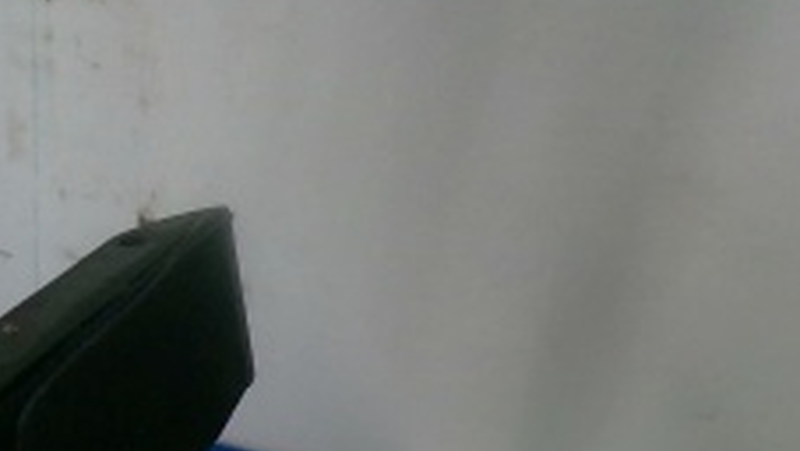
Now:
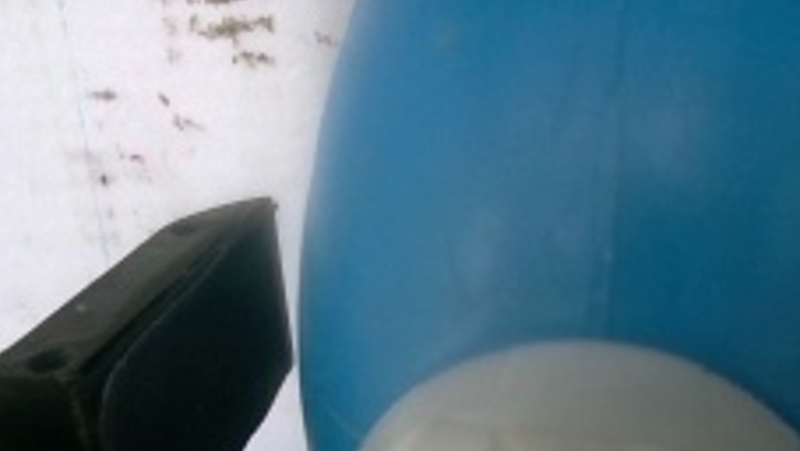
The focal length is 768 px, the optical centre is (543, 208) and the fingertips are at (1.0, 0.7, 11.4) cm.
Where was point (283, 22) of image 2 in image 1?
out of view
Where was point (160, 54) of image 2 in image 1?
out of view
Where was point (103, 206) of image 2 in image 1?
[42, 26]
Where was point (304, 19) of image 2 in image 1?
out of view
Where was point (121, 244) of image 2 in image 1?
[55, 76]
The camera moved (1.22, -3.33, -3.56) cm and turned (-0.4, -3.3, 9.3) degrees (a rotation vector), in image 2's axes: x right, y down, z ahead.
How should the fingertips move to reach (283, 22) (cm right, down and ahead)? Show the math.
Match in image 1: out of view, so can't triangulate
Depth ≈ 25.4 cm
Right of the camera = (x − centre x) × depth / focal length = (283 − 543) × 25.4 / 768 = -8.6 cm
Down from the camera = (y − centre y) × depth / focal length = (22 − 208) × 25.4 / 768 = -6.2 cm
From the fingertips = (right, down, depth) − fingertips = (-8.6, -6.2, 25.4) − (1.0, 0.7, 11.4) = (-9.6, -6.9, 14.0) cm
Between the fingers? no
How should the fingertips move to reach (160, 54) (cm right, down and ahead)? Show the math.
Match in image 1: out of view, so can't triangulate
Depth ≈ 26.3 cm
Right of the camera = (x − centre x) × depth / focal length = (160 − 543) × 26.3 / 768 = -13.1 cm
Down from the camera = (y − centre y) × depth / focal length = (54 − 208) × 26.3 / 768 = -5.3 cm
From the fingertips = (right, down, depth) − fingertips = (-13.1, -5.3, 26.3) − (1.0, 0.7, 11.4) = (-14.1, -6.0, 14.9) cm
Between the fingers? no
